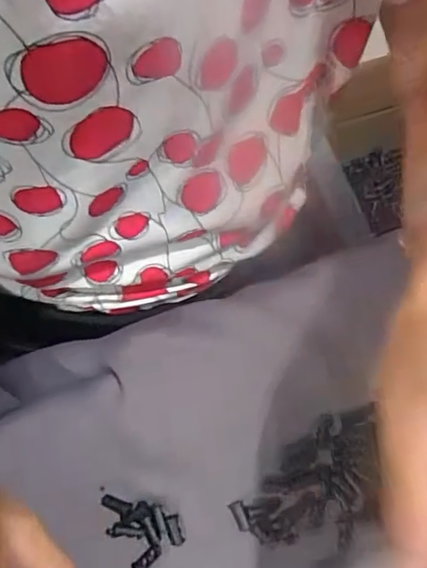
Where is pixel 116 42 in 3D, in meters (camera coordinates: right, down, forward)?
(-0.037, -0.093, 0.204)

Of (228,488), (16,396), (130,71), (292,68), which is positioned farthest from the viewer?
(16,396)

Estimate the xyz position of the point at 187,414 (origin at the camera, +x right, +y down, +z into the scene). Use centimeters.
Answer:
(-1.6, 8.1, 30.8)

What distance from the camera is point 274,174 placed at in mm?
314

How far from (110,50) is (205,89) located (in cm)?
5.1

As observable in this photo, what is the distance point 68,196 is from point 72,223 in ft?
0.06

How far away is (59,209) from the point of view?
0.28 meters

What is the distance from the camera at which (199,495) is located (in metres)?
0.29

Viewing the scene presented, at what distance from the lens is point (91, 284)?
0.35 m

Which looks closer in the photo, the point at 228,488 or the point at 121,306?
the point at 228,488

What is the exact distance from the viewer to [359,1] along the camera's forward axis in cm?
25.5

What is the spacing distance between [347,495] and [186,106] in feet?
0.76

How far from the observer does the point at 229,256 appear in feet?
1.23

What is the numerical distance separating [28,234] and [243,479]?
0.617ft

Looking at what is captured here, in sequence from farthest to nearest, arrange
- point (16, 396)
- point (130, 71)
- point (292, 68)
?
1. point (16, 396)
2. point (292, 68)
3. point (130, 71)

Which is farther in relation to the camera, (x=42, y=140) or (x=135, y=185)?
(x=135, y=185)

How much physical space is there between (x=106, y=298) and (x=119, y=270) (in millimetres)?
34

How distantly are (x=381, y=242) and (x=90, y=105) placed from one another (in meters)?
0.20

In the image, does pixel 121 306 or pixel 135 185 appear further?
pixel 121 306

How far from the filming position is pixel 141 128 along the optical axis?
250 mm

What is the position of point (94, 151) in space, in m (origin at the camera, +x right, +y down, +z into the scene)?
(-0.057, -0.064, 0.252)

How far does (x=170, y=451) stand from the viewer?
300 mm

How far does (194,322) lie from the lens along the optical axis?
319mm
